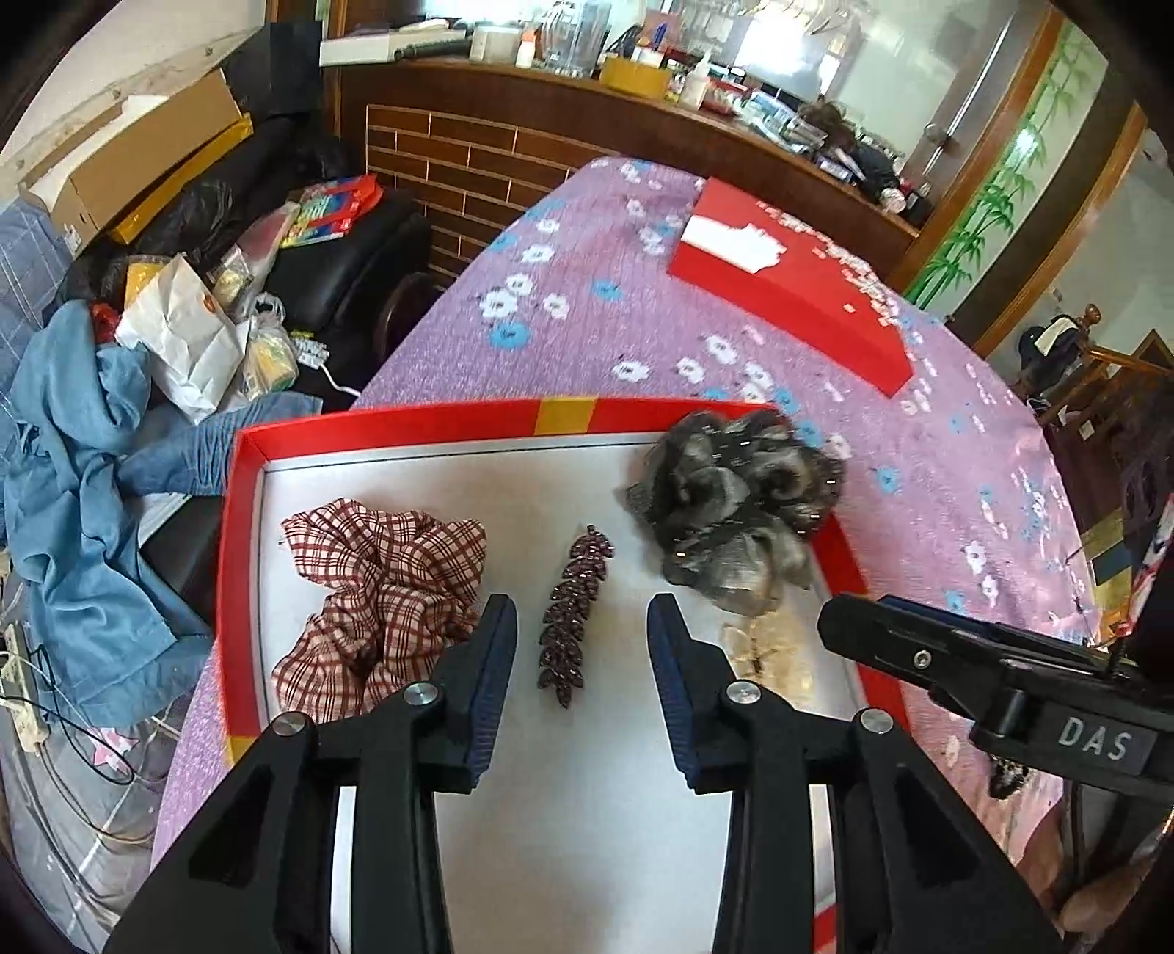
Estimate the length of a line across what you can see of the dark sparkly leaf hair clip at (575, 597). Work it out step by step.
Physical size ≈ 6.5 cm
Edge pixels: (554, 691), (592, 525)
Apparent size = sqrt((592 - 554)^2 + (691 - 525)^2) = 170 px
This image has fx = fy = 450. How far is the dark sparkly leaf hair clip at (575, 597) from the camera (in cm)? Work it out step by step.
Depth = focal length * physical size / apparent size = 450 * 6.5 / 170 = 17.2 cm
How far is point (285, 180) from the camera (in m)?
0.562
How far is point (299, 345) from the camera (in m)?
0.606
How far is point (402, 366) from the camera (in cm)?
21.9
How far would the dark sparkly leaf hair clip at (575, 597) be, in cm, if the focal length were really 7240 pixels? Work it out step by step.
Depth = focal length * physical size / apparent size = 7240 * 6.5 / 170 = 276.8 cm
